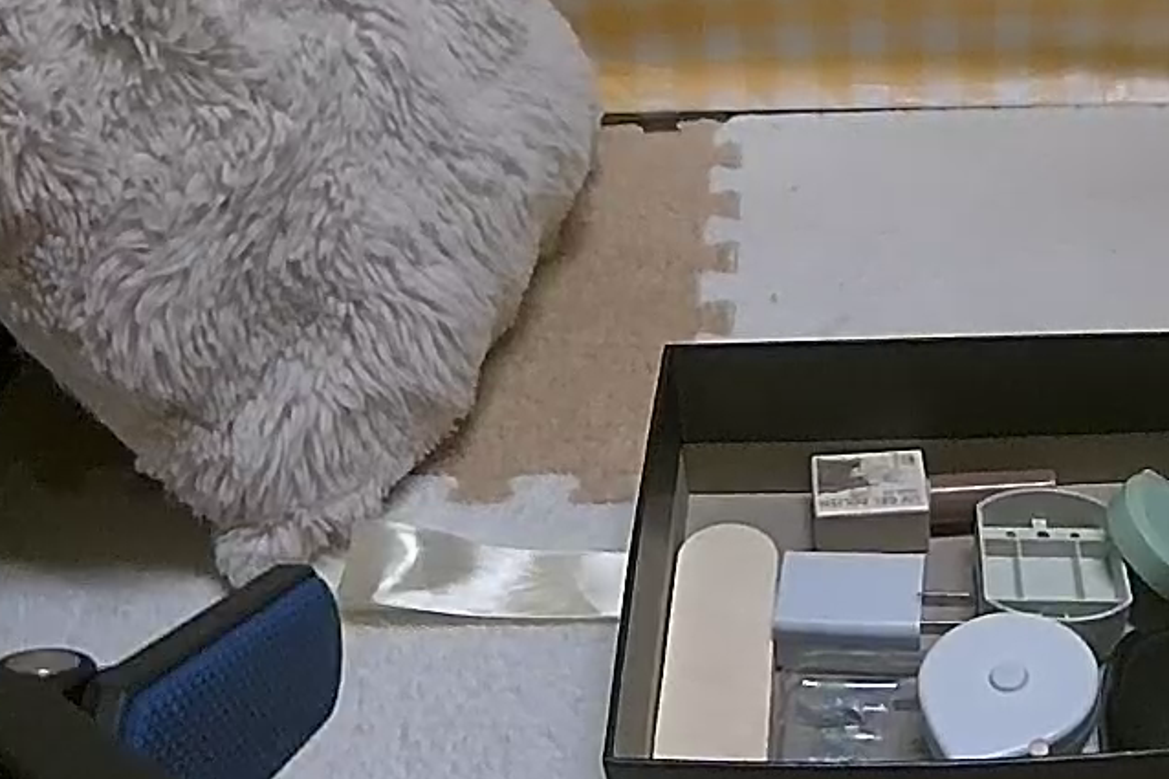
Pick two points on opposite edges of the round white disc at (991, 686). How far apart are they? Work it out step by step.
True span ≈ 5.2 cm
Edge pixels: (921, 692), (1101, 677)
Span in pixels = √((1101 - 921)² + (692 - 677)²) = 181 px
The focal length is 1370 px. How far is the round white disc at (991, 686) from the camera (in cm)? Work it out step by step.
Distance from the camera = focal length · true span / span in pixels = 1370 · 5.2 / 181 = 39.4 cm
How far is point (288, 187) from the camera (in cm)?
44.2
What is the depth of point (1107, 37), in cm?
72.7
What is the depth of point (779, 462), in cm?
48.7
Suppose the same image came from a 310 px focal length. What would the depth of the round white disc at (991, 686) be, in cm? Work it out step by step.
Distance from the camera = focal length · true span / span in pixels = 310 · 5.2 / 181 = 8.9 cm
